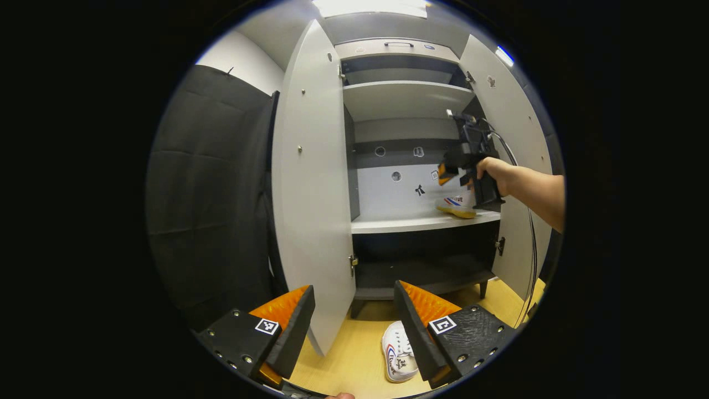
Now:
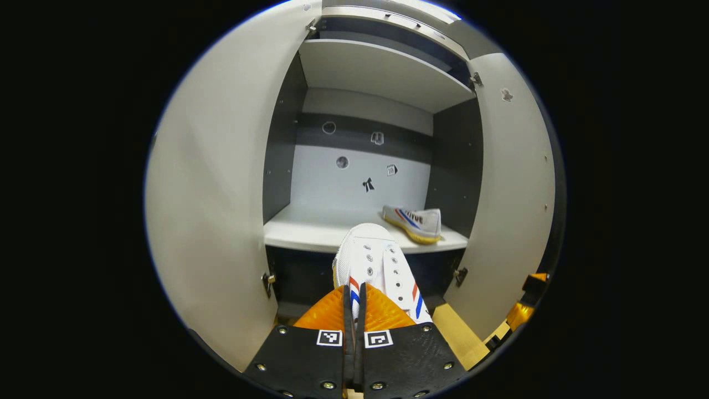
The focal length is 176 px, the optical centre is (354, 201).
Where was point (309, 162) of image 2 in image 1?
[371, 180]
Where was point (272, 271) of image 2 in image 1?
[356, 255]
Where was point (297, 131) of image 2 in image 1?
[356, 158]
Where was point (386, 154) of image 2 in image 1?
[428, 163]
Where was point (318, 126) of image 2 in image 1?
[371, 151]
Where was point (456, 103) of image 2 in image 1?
[465, 106]
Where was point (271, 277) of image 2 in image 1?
[355, 260]
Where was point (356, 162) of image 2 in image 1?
[407, 174]
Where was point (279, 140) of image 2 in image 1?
[348, 164]
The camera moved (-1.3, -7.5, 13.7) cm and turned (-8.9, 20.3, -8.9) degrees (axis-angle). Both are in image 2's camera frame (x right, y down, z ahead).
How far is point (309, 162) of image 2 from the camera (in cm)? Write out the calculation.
Match in image 1: (371, 180)
Lens distortion: too large to triangulate
Estimated depth ≈ 49.2 cm
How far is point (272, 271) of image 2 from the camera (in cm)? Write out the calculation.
Match in image 1: (356, 255)
Lens distortion: too large to triangulate
Estimated depth ≈ 30.8 cm
